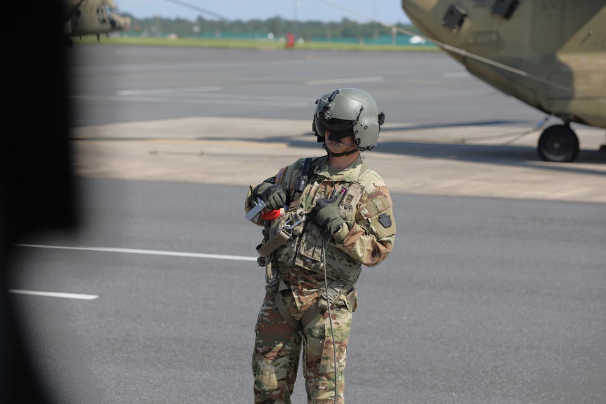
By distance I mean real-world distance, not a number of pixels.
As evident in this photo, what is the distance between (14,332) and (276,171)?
74.0 ft

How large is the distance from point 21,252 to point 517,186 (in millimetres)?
21389

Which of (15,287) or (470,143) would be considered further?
(470,143)

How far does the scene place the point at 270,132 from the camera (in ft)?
126

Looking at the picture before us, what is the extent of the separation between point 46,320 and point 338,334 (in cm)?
547

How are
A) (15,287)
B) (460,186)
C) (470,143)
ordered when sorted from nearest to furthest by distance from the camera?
(15,287) → (460,186) → (470,143)

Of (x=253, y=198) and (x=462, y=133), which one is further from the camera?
(x=462, y=133)

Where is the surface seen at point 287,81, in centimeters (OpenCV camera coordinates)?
(-74, -556, 7369)

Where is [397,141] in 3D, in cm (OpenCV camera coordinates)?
(215, -137, 3606)

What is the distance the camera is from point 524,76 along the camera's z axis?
92.5 ft

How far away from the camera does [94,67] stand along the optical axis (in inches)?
128

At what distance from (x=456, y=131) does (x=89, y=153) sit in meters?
37.1

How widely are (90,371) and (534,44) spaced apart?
1903 centimetres

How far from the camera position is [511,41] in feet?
93.1

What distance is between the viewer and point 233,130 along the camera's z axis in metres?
39.1

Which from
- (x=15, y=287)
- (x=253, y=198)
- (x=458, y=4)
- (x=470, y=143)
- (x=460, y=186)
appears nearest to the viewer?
(x=15, y=287)

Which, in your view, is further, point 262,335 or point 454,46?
point 454,46

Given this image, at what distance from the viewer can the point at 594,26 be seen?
27.0m

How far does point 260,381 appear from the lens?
7000 millimetres

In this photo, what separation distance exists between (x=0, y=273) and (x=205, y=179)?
22073 millimetres

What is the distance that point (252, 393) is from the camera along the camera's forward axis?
9555mm

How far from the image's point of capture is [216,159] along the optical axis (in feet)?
98.1

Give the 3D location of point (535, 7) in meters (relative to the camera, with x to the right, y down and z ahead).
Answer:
(4.06, -3.39, 27.81)
